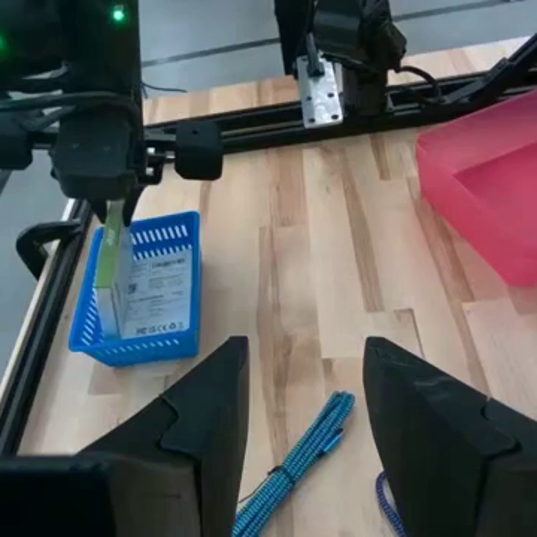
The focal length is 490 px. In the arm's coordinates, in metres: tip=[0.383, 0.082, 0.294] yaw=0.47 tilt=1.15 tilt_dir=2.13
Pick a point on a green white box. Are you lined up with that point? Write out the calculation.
Green white box: pixel (112, 245)
Going straight down, the gripper lands: below the image
Error right in the image ≈ -0.184 m
Error up in the image ≈ 0.263 m
Image right, in the arm's axes = (cos(yaw), sin(yaw)) = (cos(0.47), sin(0.47)) = (0.892, 0.453)
Image up, in the arm's axes = (-sin(yaw), cos(yaw)) = (-0.453, 0.892)
Move = error right × image right + error up × image up = -0.184 × (0.892, 0.453) + 0.263 × (-0.453, 0.892) = (-0.283, 0.151) m
Target = tip + move = (0.383, 0.082) + (-0.283, 0.151) = (0.100, 0.233) m
Distance to move = √((-0.283)² + 0.151²) = 0.321 m
Lined up (within 0.02 m)? 0.321 ≥ 0.02, so no
